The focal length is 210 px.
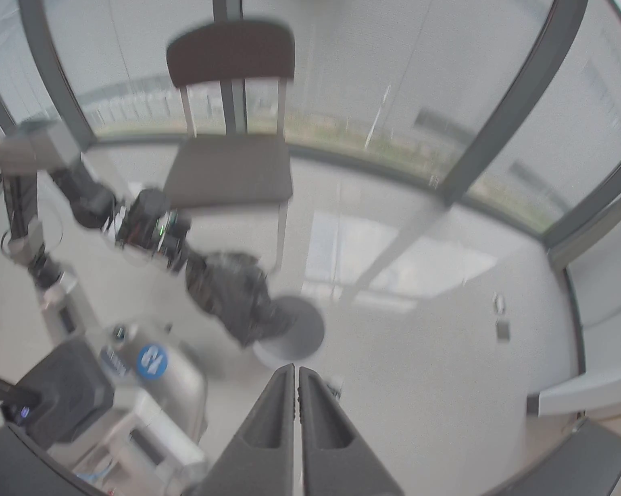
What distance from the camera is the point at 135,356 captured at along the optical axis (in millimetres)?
411

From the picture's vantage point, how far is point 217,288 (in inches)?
16.93

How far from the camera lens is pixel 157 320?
0.694 meters

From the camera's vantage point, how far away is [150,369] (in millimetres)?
408

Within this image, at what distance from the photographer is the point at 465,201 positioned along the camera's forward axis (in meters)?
1.447
